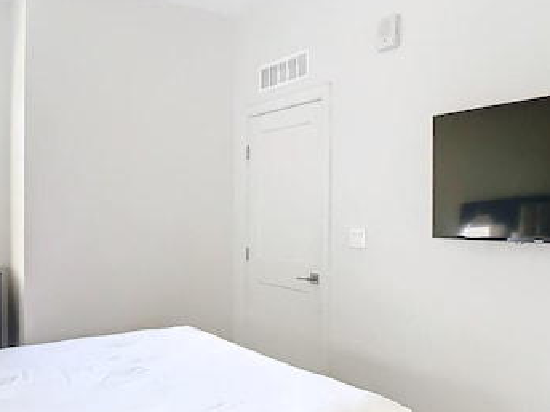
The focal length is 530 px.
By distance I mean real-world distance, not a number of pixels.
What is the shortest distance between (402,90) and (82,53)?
2.08 m

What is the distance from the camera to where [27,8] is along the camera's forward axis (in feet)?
10.7

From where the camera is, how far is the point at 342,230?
3.15 metres

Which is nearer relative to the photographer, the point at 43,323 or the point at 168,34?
the point at 43,323

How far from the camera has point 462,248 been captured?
2.54 meters

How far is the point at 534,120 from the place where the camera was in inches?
84.9

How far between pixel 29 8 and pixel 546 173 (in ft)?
9.93

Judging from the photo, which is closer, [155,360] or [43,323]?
[155,360]

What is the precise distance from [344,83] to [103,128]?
163 cm

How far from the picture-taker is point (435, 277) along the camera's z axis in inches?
104

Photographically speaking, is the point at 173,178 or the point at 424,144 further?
the point at 173,178

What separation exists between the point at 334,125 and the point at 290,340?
144 cm

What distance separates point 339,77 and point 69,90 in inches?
68.4

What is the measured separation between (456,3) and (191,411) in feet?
7.12

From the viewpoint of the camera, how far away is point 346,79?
3154mm

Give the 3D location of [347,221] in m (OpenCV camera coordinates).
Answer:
(0.41, 0.09, 3.13)

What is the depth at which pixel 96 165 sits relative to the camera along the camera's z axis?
3.53 m

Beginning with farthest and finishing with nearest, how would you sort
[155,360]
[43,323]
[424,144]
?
1. [43,323]
2. [424,144]
3. [155,360]

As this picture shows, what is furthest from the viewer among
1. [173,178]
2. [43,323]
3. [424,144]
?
[173,178]

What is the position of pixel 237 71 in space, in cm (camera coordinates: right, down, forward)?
(-30, -103, 412)

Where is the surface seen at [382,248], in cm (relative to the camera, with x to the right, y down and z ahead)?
(58, 23, 292)

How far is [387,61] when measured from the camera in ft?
9.58

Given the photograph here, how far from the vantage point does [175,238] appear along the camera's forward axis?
386 cm
